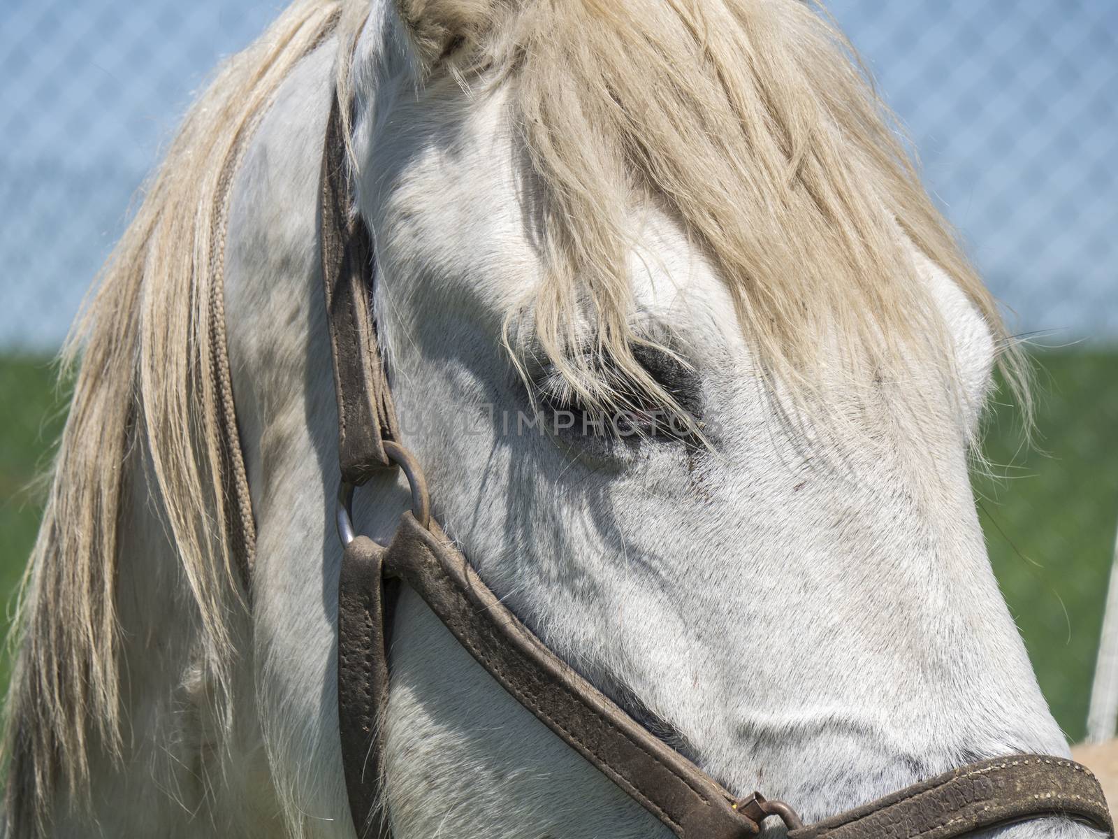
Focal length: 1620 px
| the brown leather strap near (352,320) depth | 78.8 cm |
| the metal buckle near (413,484) est. width | 4.6 cm |
